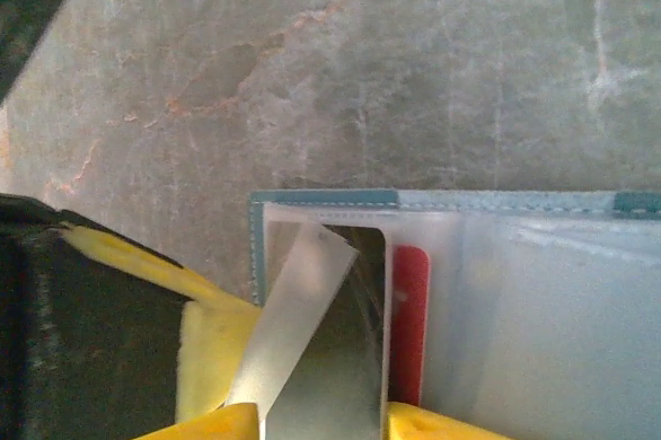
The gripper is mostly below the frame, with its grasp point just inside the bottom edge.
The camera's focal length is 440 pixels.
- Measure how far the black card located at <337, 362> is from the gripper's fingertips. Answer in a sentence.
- The black card located at <337, 362> is located 1.3 centimeters from the end effector's fingertips.
